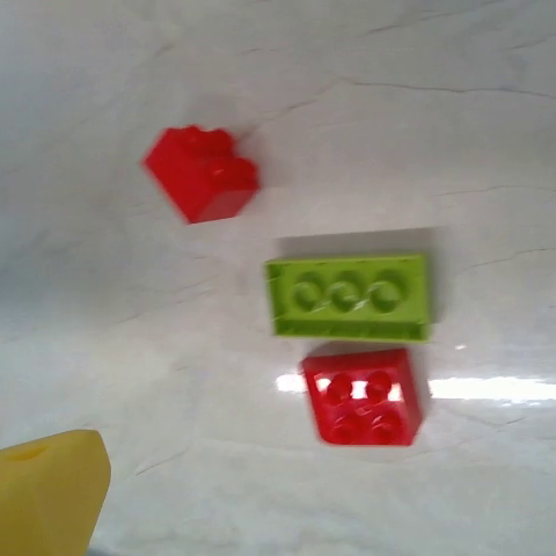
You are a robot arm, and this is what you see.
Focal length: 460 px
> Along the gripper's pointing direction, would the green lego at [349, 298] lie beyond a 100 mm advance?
nope
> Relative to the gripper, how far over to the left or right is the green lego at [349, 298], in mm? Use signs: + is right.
7
